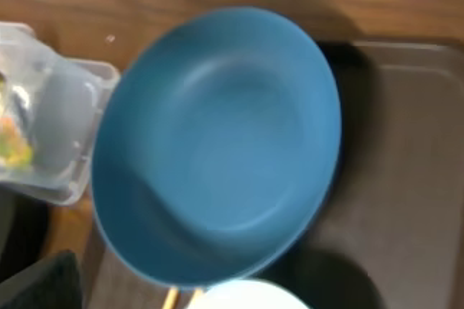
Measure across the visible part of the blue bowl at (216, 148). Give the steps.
Real size ≈ 19.5 cm
Edges: (216, 10), (216, 282)
Apparent size = 282 − 10 = 272 px
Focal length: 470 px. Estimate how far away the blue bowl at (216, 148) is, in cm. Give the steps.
Depth = focal length × real size ÷ apparent size = 470 × 19.5 ÷ 272 = 33.7 cm
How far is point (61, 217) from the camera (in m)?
0.431
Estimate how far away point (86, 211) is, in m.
0.419
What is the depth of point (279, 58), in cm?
35.0
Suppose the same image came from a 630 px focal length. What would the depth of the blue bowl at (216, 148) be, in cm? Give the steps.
Depth = focal length × real size ÷ apparent size = 630 × 19.5 ÷ 272 = 45.2 cm
